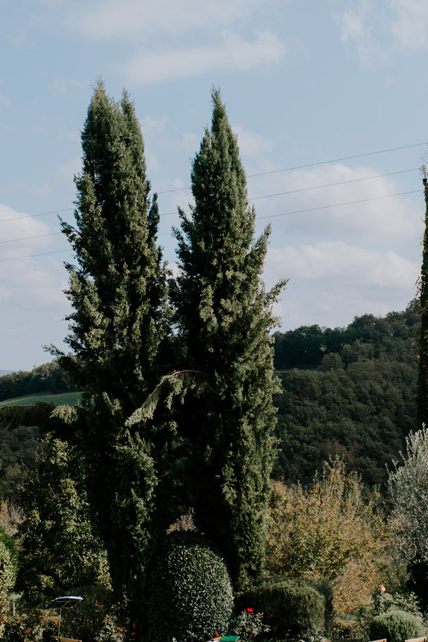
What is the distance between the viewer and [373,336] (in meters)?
45.2

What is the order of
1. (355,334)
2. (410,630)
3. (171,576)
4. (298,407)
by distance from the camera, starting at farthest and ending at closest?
(355,334)
(298,407)
(171,576)
(410,630)

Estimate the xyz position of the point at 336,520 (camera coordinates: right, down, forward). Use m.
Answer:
(3.32, 5.37, 18.88)

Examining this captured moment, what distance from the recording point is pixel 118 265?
49.0 feet

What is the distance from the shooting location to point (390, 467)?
3117 cm

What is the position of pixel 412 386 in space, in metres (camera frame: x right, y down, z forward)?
(10.60, 3.50, 36.80)

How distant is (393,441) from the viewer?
1336 inches

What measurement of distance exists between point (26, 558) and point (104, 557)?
216cm

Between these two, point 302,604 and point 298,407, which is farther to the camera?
point 298,407

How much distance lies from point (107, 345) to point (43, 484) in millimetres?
7941

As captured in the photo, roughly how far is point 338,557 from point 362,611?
316cm

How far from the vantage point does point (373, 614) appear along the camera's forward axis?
14.3m

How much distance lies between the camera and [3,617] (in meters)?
12.9

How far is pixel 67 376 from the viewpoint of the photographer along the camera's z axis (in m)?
15.2

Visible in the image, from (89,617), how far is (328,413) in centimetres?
2372

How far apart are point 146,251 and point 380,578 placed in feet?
39.8

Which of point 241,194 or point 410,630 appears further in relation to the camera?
point 241,194

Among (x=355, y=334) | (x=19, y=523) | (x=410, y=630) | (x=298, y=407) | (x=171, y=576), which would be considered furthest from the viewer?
(x=355, y=334)

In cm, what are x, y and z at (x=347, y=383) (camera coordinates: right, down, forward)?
(736, 344, 3818)

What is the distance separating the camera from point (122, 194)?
1510 cm

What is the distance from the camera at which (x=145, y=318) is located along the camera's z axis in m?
15.0

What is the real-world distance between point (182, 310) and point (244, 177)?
334 cm
